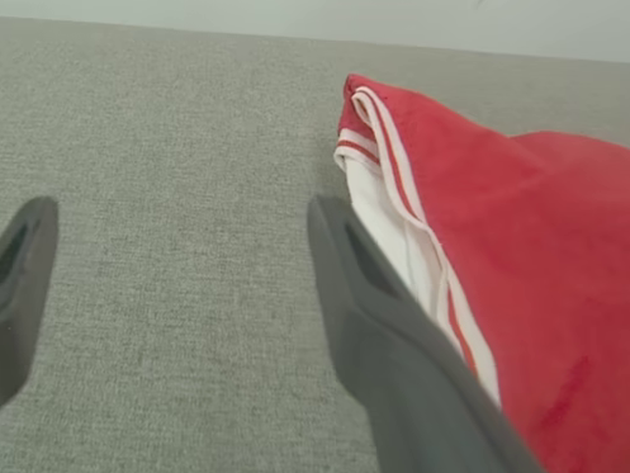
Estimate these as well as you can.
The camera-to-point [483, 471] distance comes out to 7.0 centimeters.
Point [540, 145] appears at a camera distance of 29.1 centimeters.
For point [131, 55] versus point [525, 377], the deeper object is point [131, 55].
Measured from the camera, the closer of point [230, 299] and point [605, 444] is point [605, 444].
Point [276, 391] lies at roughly 21.3 centimeters from the camera.
